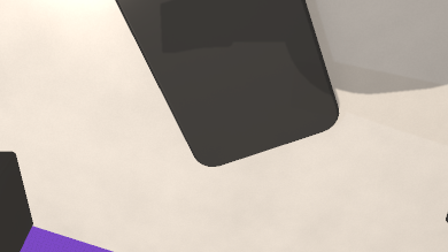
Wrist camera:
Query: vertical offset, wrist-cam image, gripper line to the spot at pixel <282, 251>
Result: 13.6 cm down.
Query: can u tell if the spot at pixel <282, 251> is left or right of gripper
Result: Right.
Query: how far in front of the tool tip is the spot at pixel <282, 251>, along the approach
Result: Around 9.9 cm.
